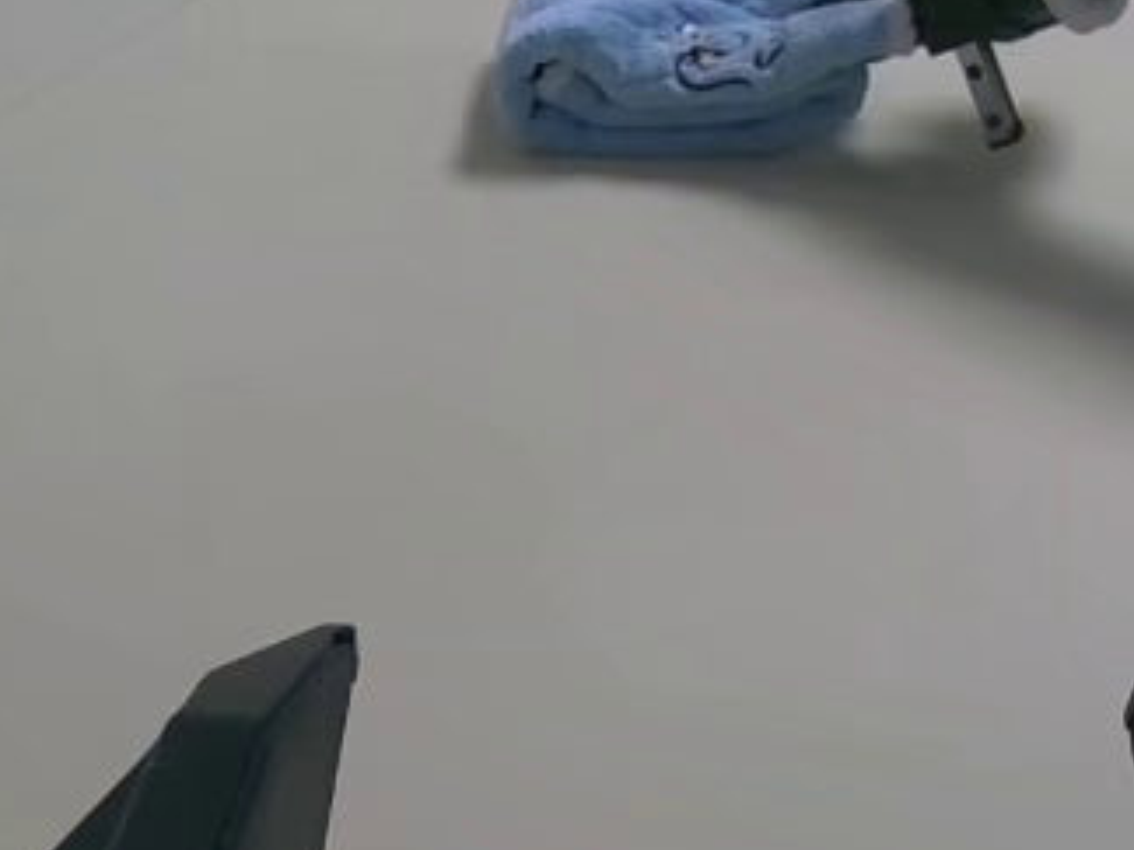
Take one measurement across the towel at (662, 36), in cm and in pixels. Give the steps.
Real size: about 15.1 cm
Opposite edges: (502, 36), (911, 36)
Size in the image = 911 - 502 = 409 px
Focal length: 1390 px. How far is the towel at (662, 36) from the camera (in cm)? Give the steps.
Depth = focal length * real size / size in the image = 1390 * 15.1 / 409 = 51.3 cm
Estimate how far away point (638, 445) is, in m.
0.40
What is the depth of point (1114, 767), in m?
0.31
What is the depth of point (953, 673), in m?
0.33
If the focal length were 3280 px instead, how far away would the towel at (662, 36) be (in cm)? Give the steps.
Depth = focal length * real size / size in the image = 3280 * 15.1 / 409 = 121.1 cm
